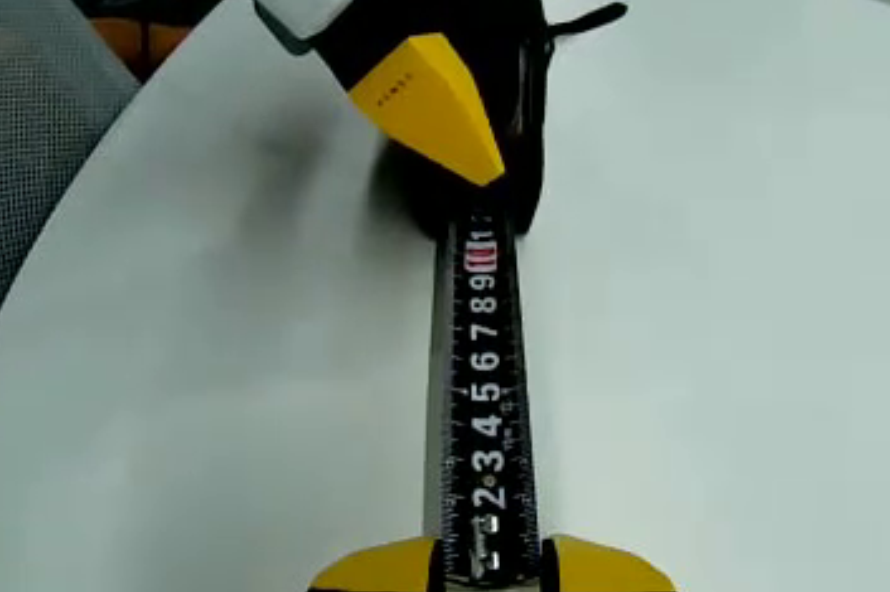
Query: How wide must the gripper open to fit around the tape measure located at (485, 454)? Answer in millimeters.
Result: I'd say 21mm.
